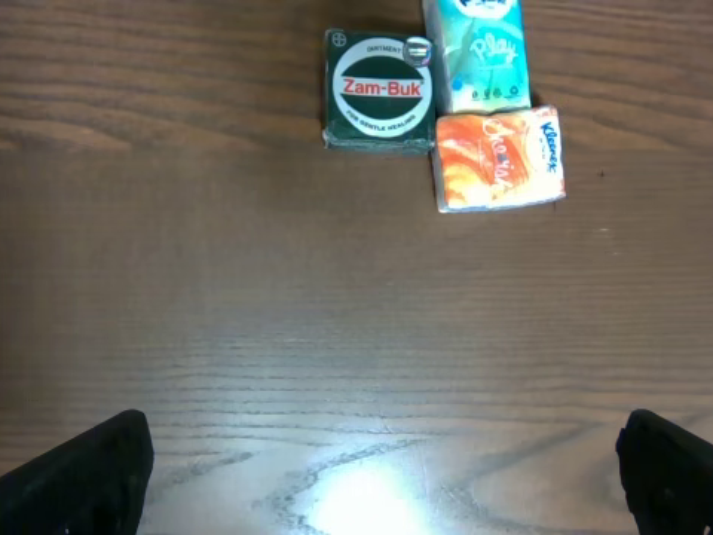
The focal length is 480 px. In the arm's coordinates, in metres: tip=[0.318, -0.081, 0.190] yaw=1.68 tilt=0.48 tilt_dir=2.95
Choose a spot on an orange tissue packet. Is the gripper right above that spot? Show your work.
Orange tissue packet: at (499, 150)
Spot straight below the gripper: (330, 323)
Gap right in the image ≈ 0.093 m
Gap up in the image ≈ 0.102 m
Image right, in the arm's axes = (cos(yaw), sin(yaw)) = (cos(1.68), sin(1.68)) = (-0.109, 0.994)
Image up, in the arm's axes = (-sin(yaw), cos(yaw)) = (-0.994, -0.109)
Move = gap right × image right + gap up × image up = 0.093 × (-0.109, 0.994) + 0.102 × (-0.994, -0.109) = (-0.112, 0.081) m
Goal = tip + move = (0.318, -0.081) + (-0.112, 0.081) = (0.206, 0.000) m
Distance to move = √((-0.112)² + 0.081²) = 0.138 m
Lined up (within 0.02 m)? 0.138 ≥ 0.02, so no
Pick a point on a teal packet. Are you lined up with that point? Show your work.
Teal packet: at (473, 27)
Spot straight below the gripper: (330, 323)
Gap right in the image ≈ 0.076 m
Gap up in the image ≈ 0.169 m
Image right, in the arm's axes = (cos(yaw), sin(yaw)) = (cos(1.68), sin(1.68)) = (-0.109, 0.994)
Image up, in the arm's axes = (-sin(yaw), cos(yaw)) = (-0.994, -0.109)
Move = gap right × image right + gap up × image up = 0.076 × (-0.109, 0.994) + 0.169 × (-0.994, -0.109) = (-0.176, 0.057) m
Goal = tip + move = (0.318, -0.081) + (-0.176, 0.057) = (0.142, -0.024) m
Distance to move = √((-0.176)² + 0.057²) = 0.185 m
Lined up (within 0.02 m)? 0.185 ≥ 0.02, so no
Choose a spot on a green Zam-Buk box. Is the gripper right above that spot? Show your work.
Green Zam-Buk box: at (381, 97)
Spot straight below the gripper: (330, 323)
Gap right in the image ≈ 0.026 m
Gap up in the image ≈ 0.130 m
Image right, in the arm's axes = (cos(yaw), sin(yaw)) = (cos(1.68), sin(1.68)) = (-0.109, 0.994)
Image up, in the arm's axes = (-sin(yaw), cos(yaw)) = (-0.994, -0.109)
Move = gap right × image right + gap up × image up = 0.026 × (-0.109, 0.994) + 0.130 × (-0.994, -0.109) = (-0.132, 0.012) m
Goal = tip + move = (0.318, -0.081) + (-0.132, 0.012) = (0.186, -0.069) m
Distance to move = √((-0.132)² + 0.012²) = 0.133 m
Lined up (within 0.02 m)? 0.133 ≥ 0.02, so no
